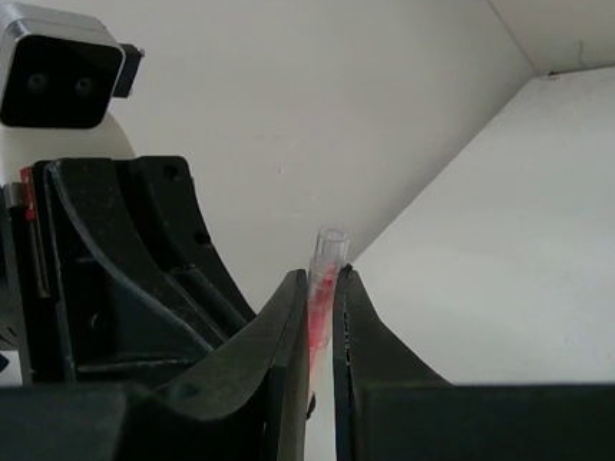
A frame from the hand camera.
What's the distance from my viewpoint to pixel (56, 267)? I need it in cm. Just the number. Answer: 20.9
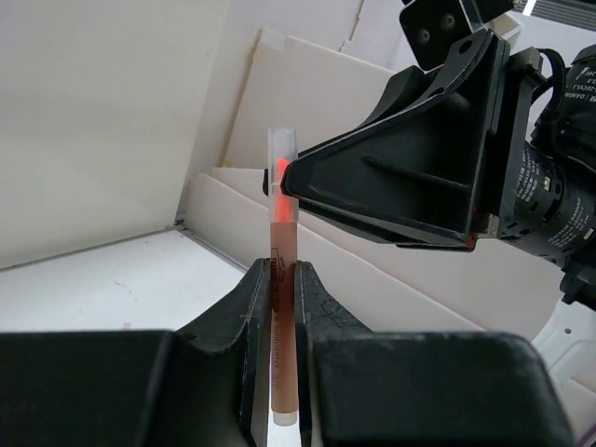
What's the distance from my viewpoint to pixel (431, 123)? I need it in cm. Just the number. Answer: 16.4
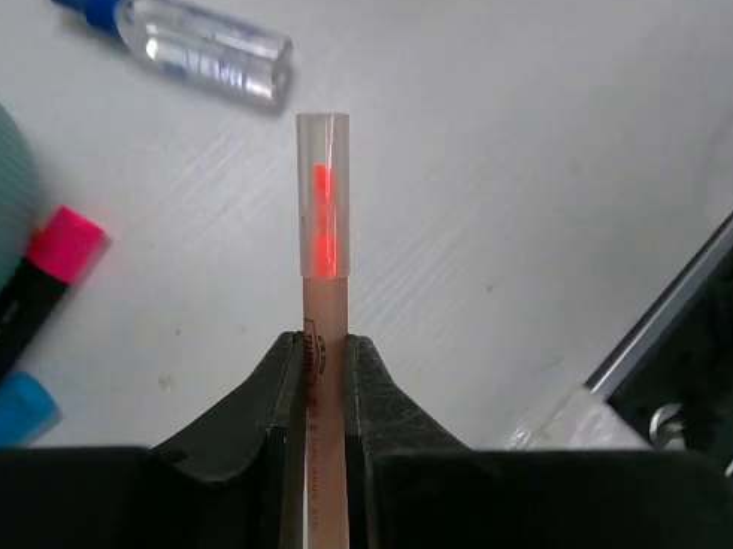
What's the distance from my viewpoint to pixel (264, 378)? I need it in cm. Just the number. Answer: 10.9
